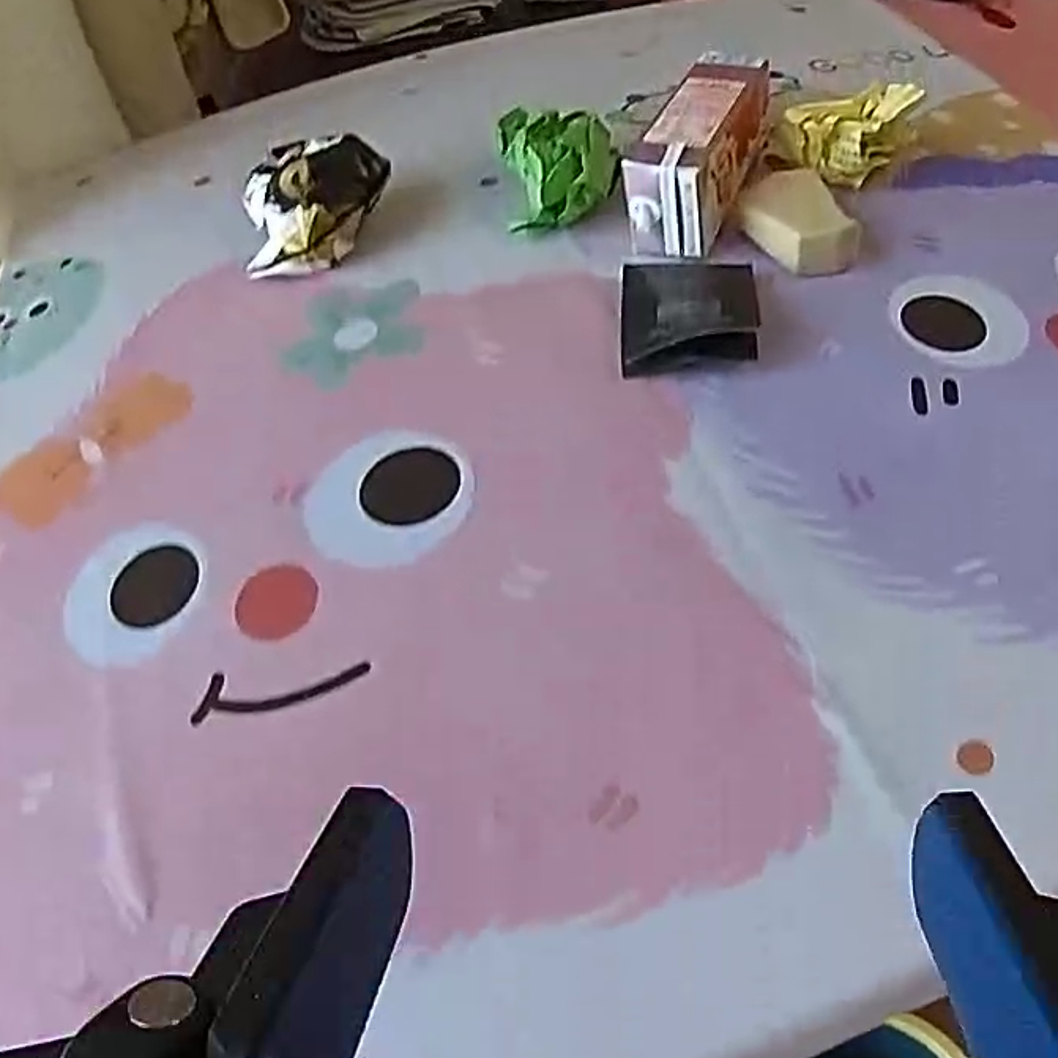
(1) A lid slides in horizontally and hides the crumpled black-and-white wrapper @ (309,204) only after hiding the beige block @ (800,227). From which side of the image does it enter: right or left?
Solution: right
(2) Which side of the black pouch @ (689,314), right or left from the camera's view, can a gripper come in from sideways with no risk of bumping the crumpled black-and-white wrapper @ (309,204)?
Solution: right
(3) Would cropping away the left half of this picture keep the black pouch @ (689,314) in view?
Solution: yes
